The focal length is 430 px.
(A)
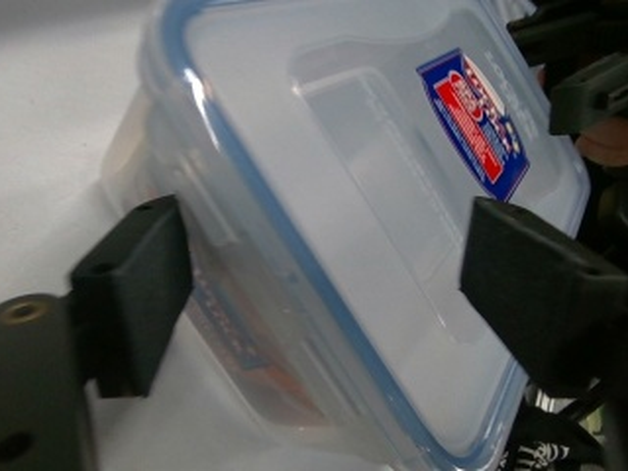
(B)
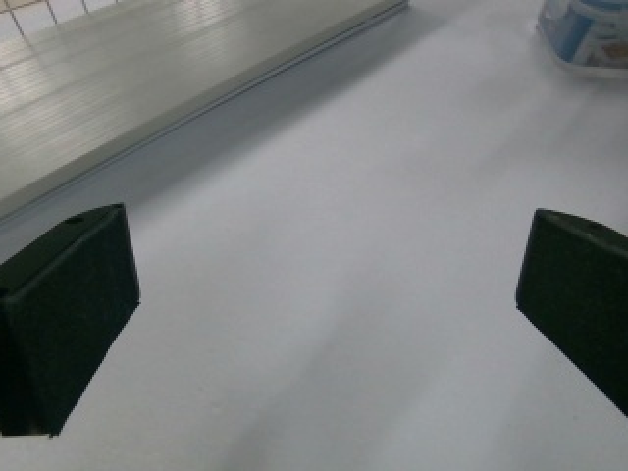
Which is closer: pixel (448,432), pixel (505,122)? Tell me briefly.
Closer: pixel (448,432)
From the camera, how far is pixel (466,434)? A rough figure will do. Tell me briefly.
0.15 m.
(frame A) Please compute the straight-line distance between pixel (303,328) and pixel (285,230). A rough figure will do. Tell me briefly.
0.02 m
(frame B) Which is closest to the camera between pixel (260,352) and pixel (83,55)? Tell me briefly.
pixel (260,352)
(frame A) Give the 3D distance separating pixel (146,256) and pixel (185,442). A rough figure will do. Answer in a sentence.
That's roughly 0.07 m.
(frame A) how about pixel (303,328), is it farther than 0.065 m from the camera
yes
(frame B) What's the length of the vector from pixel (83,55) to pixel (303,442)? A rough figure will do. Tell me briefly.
About 0.28 m, straight-line.
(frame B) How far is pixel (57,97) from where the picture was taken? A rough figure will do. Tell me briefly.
Looks like 0.25 m.
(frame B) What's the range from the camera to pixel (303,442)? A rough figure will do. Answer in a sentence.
It's 0.15 m away.
